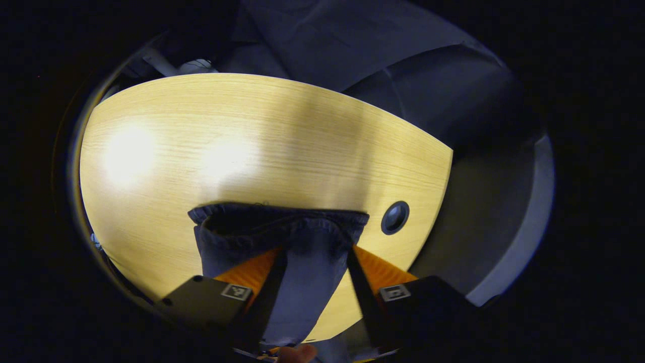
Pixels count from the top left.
**Question:** Distance, the pale wooden table at x=252, y=126 to the spot at pixel x=365, y=176? Report lengths in metres. Leave out the unit.
**Answer:** 0.151

**Question:** If I'm looking through this camera, how far away is the spot at pixel x=339, y=98? Report lengths in metres. Leave out the unit.
**Answer:** 0.164

**Question:** How much distance lies between the spot at pixel x=339, y=98 and the spot at pixel x=359, y=95, point to point? Report lengths in metres. Leave out the unit.
**Answer:** 0.381

